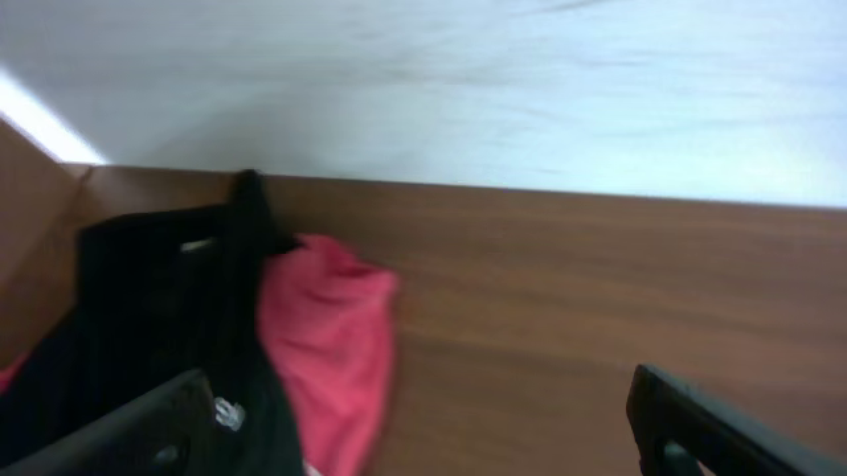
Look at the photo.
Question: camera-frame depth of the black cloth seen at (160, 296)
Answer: 324 millimeters

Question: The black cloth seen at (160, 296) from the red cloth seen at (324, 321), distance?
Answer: 135 millimeters

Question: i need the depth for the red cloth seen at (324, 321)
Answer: 297 millimeters

